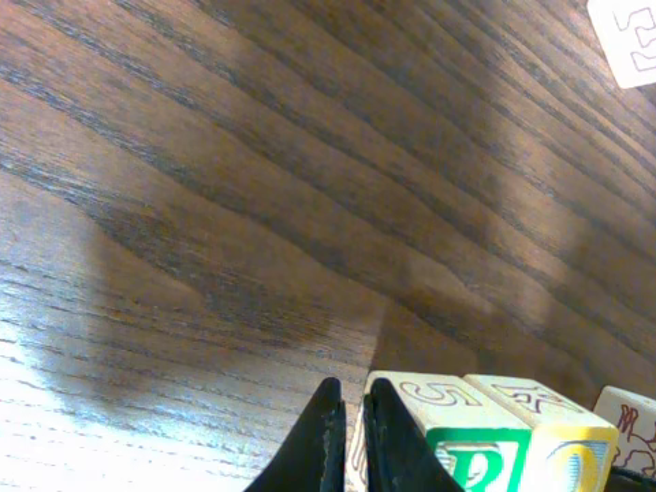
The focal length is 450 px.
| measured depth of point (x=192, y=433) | 11 cm. |
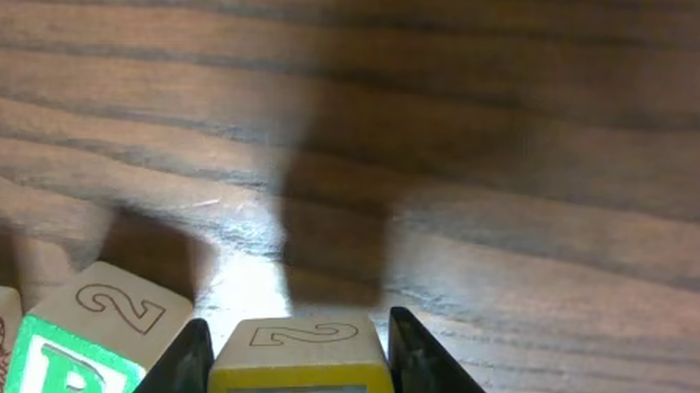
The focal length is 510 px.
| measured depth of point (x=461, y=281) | 13 cm. |
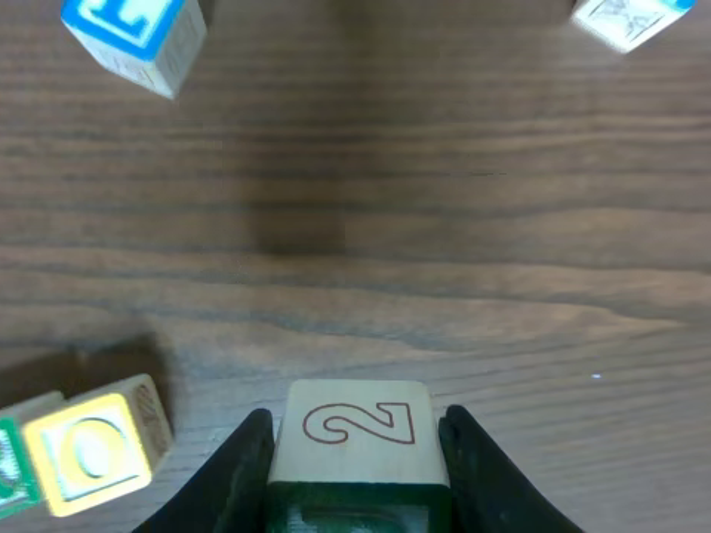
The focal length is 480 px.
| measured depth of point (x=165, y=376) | 17 cm. |
